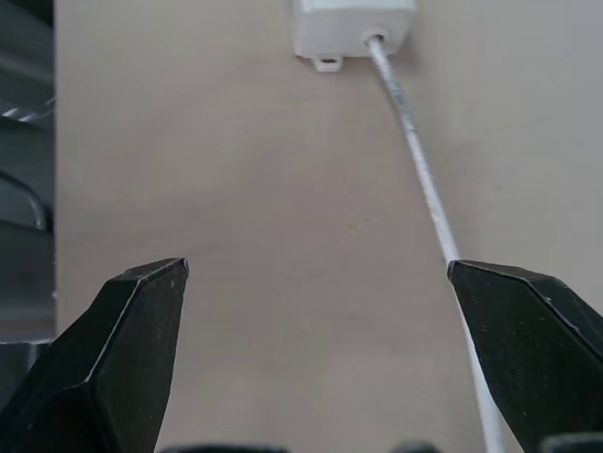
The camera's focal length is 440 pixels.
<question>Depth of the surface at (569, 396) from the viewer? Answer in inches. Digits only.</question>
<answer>2.6</answer>
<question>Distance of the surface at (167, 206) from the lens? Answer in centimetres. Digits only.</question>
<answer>19.7</answer>
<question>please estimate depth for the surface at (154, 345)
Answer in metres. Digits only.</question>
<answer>0.078</answer>
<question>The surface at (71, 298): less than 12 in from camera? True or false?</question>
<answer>true</answer>
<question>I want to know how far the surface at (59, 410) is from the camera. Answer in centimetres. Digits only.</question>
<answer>5.4</answer>
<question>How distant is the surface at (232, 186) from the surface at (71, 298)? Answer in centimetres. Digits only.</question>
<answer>8.5</answer>
